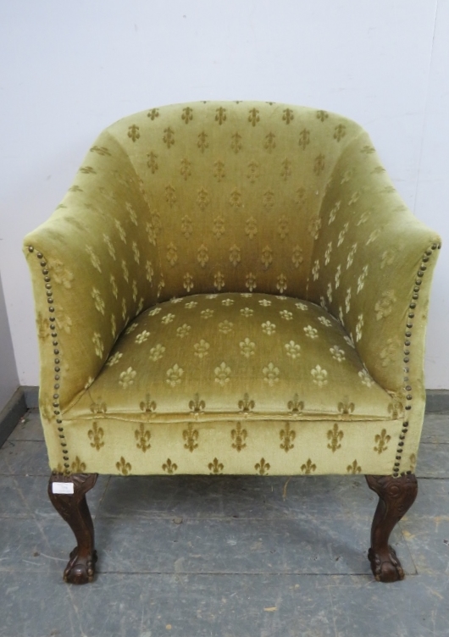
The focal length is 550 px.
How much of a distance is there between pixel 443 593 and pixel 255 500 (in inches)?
18.0

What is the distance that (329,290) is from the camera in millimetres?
1239

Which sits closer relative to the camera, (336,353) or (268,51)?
(336,353)

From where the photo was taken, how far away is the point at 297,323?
114 centimetres

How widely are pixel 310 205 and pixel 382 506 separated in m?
0.70

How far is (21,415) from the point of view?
5.70 ft

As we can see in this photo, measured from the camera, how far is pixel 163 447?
102cm

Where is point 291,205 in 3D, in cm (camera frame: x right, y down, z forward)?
(16, -28, 134)

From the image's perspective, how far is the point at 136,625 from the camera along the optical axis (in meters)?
1.05

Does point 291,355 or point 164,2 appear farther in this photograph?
point 164,2

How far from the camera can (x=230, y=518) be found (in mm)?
1305

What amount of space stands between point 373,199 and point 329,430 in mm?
483

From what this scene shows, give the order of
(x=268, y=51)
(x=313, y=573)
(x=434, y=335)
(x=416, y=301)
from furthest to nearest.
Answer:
(x=434, y=335), (x=268, y=51), (x=313, y=573), (x=416, y=301)

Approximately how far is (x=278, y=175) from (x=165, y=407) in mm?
658

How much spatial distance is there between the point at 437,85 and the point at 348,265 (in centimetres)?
63

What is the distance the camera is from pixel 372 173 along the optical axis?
1.20m

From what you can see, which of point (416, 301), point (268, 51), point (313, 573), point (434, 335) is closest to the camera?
point (416, 301)

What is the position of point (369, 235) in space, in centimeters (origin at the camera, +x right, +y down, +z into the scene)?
(28, -16, 106)

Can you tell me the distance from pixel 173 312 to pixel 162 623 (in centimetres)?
62

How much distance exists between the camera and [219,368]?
101 centimetres

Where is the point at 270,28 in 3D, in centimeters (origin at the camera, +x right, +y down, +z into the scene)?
(11, -72, 136)

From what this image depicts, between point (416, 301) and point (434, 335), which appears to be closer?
point (416, 301)

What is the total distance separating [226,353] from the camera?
1042 mm
